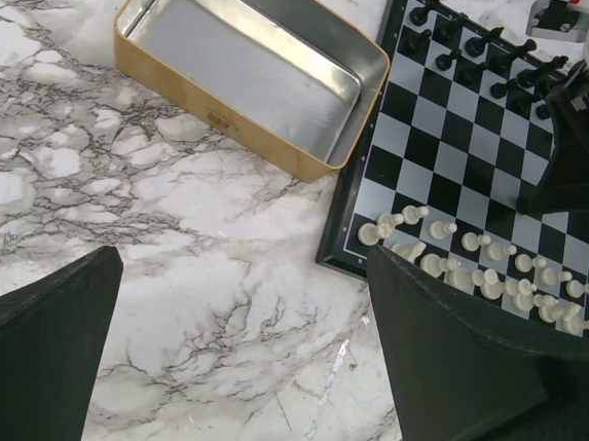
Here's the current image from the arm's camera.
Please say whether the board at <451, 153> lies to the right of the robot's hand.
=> yes
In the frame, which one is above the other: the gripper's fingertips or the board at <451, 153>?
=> the board at <451, 153>
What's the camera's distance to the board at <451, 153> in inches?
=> about 15.8 inches
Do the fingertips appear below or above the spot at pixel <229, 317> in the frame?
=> above
